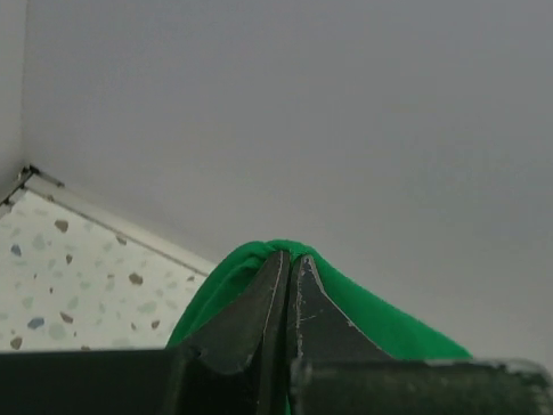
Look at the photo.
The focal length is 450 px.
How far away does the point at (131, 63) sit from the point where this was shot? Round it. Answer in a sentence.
Along the camera's viewing axis, the point at (131, 63) is 45 centimetres out.
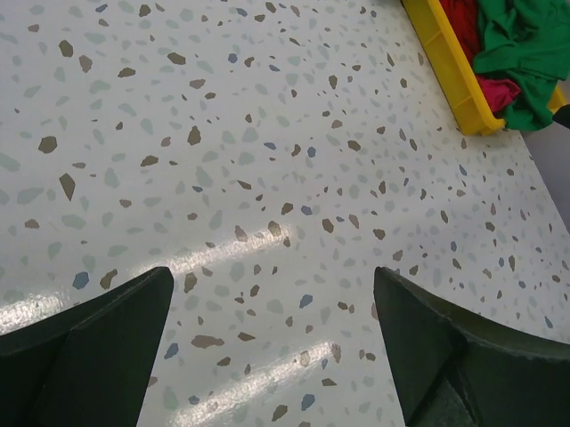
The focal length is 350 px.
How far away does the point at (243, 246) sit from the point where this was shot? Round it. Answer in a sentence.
Along the camera's viewing axis, the point at (243, 246) is 38 centimetres out.
